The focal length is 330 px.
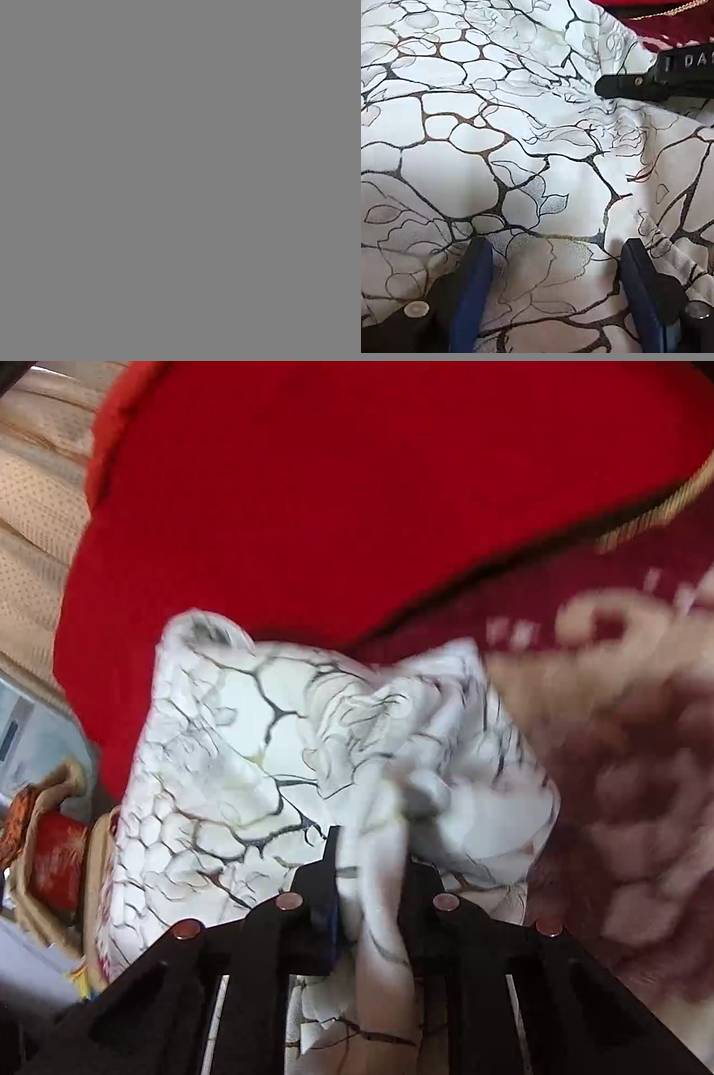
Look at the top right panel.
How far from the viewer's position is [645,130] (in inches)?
5.89

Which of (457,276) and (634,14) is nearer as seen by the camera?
(457,276)

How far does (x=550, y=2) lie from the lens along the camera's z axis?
202 mm

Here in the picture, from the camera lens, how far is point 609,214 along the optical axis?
11.9 centimetres

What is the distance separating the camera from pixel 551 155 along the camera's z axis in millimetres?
129

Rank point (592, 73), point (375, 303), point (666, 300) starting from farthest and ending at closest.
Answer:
1. point (592, 73)
2. point (375, 303)
3. point (666, 300)

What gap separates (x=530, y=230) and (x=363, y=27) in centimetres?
13.5

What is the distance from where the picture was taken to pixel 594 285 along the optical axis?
0.335 feet

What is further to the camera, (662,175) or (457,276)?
(662,175)

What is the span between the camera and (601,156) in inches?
5.34

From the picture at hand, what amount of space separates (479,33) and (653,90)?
0.099 metres

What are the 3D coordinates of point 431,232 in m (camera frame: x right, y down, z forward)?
(-0.038, 0.020, 0.113)

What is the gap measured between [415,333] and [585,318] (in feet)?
0.165

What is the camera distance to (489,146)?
0.124 metres

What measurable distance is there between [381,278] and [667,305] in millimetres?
93

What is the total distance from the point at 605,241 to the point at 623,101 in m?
0.090

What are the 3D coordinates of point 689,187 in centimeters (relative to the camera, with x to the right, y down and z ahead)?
(5.7, 0.4, 11.7)

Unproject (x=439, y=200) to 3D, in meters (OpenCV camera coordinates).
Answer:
(-0.035, 0.009, 0.115)

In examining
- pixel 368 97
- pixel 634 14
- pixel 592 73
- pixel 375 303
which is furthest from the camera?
pixel 634 14

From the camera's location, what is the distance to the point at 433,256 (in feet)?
0.365

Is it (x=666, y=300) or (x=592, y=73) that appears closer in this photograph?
(x=666, y=300)

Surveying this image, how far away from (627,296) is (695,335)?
0.101 feet

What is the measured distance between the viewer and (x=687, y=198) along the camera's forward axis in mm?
115
